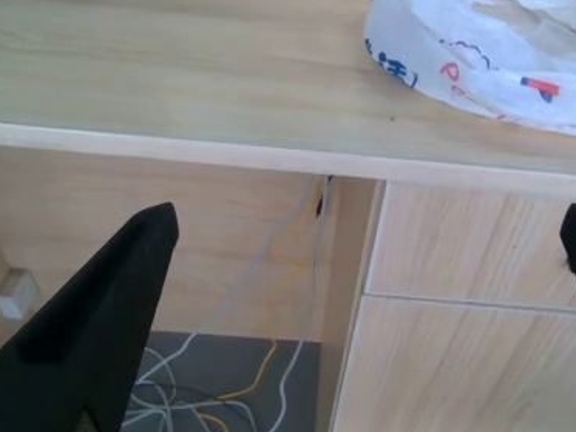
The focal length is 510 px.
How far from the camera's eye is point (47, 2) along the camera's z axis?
520mm

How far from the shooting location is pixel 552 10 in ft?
1.569

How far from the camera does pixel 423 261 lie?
40.0 cm

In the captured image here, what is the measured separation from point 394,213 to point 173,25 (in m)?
0.285

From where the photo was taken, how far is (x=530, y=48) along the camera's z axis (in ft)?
1.112

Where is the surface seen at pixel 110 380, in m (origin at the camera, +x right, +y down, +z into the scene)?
(-0.032, 0.030, 0.092)

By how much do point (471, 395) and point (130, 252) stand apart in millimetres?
520

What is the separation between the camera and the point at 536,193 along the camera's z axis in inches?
13.56

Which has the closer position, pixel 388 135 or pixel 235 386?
pixel 388 135

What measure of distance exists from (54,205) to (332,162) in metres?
0.844

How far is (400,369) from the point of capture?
50.6 centimetres

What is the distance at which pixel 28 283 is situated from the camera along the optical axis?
1.183m

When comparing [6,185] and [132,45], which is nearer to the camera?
[132,45]

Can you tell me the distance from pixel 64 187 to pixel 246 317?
488mm

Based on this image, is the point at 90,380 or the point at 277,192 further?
the point at 277,192

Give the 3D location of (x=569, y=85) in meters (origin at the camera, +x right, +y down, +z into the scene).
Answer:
(0.193, -0.090, 0.331)

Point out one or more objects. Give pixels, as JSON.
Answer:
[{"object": "bag", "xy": [539, 45]}]

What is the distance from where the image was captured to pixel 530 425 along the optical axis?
22.04 inches
